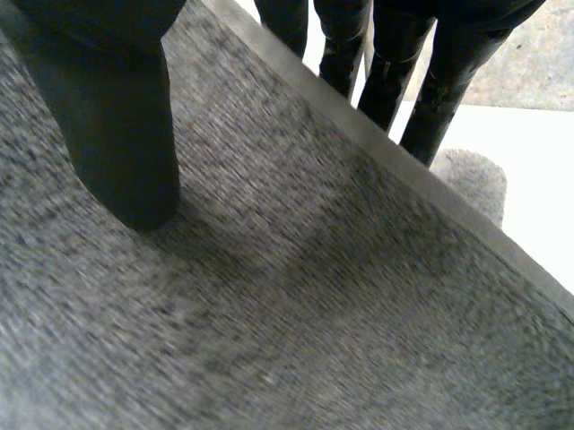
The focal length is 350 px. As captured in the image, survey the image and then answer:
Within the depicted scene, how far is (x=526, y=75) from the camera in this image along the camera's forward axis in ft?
1.897

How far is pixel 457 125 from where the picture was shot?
1.996 ft

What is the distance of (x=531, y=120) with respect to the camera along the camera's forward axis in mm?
550

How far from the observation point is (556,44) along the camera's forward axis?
1.738 feet

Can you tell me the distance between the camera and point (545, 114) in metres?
0.556

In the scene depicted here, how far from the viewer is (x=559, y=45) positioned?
528 millimetres

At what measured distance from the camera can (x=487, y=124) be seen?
58.0cm

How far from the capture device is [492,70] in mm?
622
